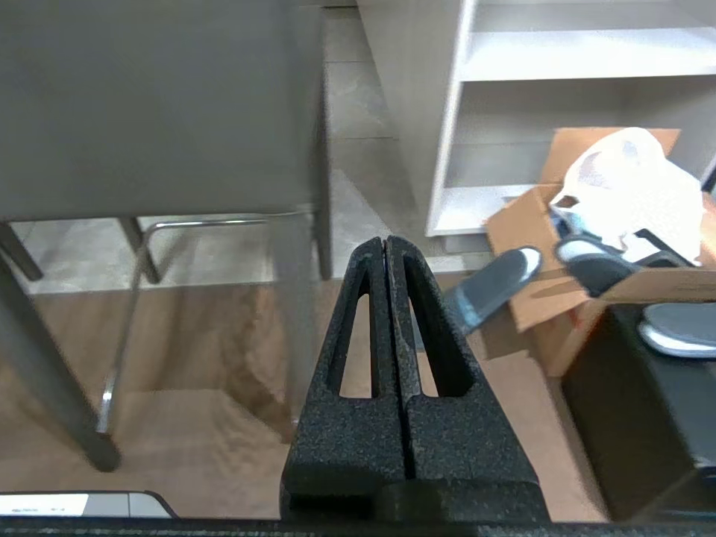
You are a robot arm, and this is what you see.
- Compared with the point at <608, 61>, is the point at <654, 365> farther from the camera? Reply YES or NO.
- NO.
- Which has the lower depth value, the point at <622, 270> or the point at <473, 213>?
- The point at <622, 270>.
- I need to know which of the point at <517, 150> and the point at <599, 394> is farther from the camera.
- The point at <517, 150>.
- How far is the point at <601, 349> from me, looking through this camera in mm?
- 770 mm.
